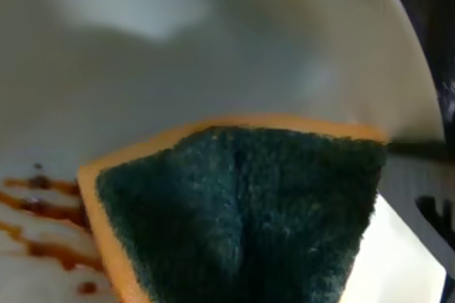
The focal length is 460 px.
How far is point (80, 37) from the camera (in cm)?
8.3
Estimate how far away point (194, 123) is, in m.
0.099
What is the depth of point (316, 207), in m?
0.075
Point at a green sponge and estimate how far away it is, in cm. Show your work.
Location: (240, 208)
Edges: (148, 296), (373, 202)
Apparent span = sqrt((373 - 148)**2 + (296 - 202)**2) = 244 px
Physical span ~ 4.0 cm
Depth = focal length * physical span / apparent span = 460 * 4.0 / 244 = 7.5 cm
